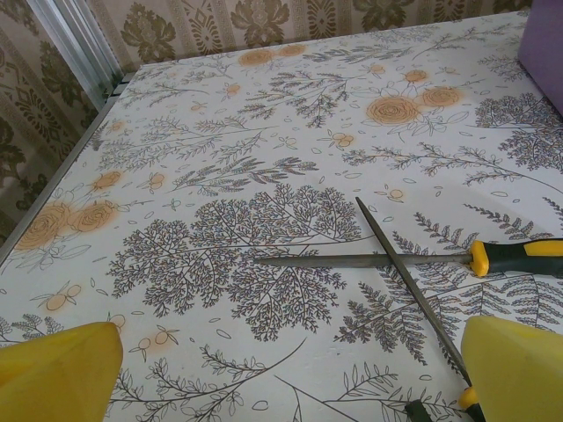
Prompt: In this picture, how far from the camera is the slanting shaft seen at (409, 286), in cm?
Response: 16.9

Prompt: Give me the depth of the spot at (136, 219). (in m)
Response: 0.238

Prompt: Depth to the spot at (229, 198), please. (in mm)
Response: 236

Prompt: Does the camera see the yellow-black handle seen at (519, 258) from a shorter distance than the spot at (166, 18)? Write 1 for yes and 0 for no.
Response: 1

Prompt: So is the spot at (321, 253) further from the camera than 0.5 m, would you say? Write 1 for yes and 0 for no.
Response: 0

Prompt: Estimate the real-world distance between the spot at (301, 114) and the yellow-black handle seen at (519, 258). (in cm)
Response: 19.2

